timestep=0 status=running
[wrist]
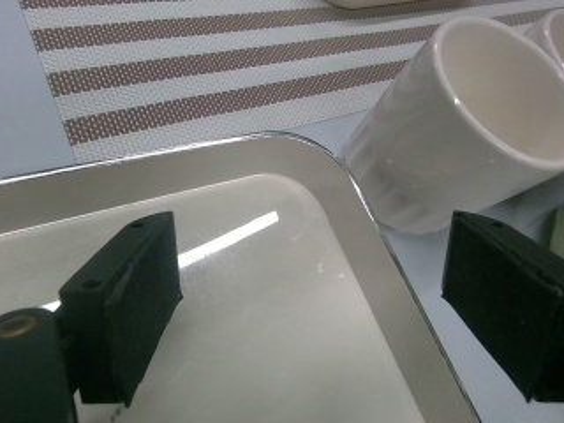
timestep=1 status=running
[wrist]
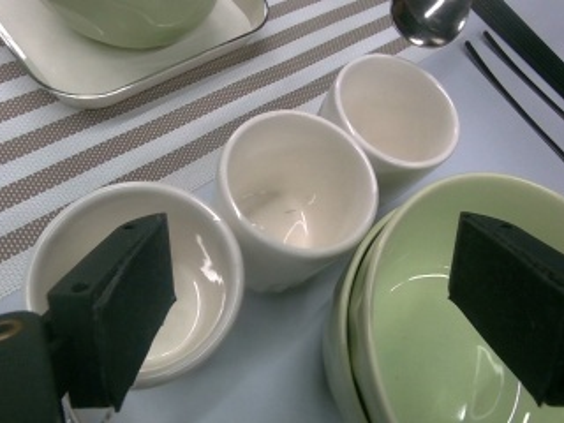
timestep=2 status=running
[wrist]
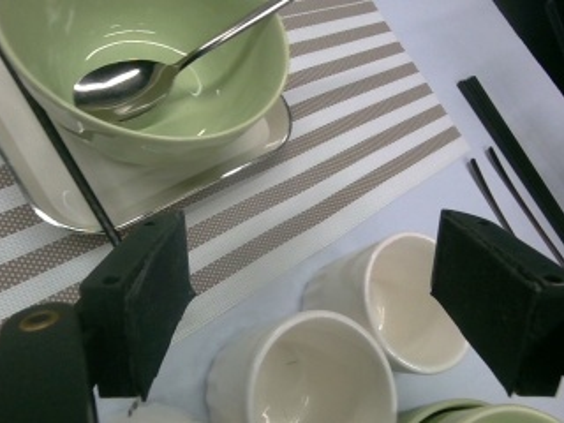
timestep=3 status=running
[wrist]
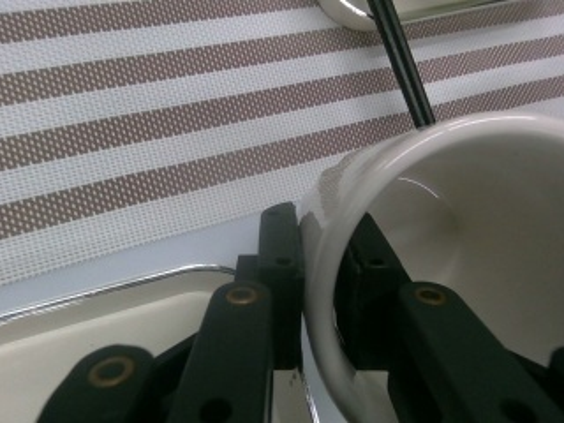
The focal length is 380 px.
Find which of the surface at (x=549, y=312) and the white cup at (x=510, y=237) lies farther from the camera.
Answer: the white cup at (x=510, y=237)
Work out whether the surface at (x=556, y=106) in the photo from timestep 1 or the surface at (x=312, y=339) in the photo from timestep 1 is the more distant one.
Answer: the surface at (x=556, y=106) in the photo from timestep 1
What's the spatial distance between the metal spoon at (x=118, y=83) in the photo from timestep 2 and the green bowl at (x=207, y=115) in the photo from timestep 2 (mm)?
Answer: 49 mm
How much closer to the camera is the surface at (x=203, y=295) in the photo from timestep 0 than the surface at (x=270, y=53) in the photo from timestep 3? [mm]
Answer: 31 mm
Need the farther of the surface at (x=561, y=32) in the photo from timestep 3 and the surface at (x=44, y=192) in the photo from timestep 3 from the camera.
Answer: the surface at (x=561, y=32) in the photo from timestep 3
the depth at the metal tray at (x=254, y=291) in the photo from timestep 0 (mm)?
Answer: 138 mm
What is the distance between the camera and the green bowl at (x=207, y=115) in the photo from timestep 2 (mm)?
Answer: 216 mm
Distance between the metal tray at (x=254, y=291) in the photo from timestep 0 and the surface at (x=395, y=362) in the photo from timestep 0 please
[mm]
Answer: 59 mm
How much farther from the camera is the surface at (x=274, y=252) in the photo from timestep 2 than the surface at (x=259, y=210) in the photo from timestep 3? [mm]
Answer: 72 mm
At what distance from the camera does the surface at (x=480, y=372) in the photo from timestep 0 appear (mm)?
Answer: 160 mm
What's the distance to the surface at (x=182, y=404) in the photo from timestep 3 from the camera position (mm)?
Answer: 49 mm
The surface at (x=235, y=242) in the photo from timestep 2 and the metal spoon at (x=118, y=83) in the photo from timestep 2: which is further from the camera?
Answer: the surface at (x=235, y=242) in the photo from timestep 2
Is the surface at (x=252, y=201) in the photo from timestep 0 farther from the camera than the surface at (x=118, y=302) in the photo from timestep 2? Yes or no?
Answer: yes
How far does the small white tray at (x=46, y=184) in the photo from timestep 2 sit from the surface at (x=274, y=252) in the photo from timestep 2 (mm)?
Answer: 123 mm
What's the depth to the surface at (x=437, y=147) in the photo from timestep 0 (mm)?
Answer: 126 mm
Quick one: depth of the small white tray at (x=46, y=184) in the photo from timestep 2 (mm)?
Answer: 183 mm
